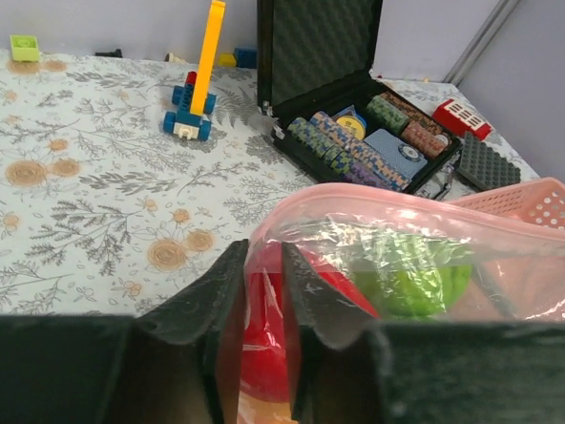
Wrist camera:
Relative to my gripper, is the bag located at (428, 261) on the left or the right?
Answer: I'm going with right.
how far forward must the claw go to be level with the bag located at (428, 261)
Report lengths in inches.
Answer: About 0.7in along the axis.
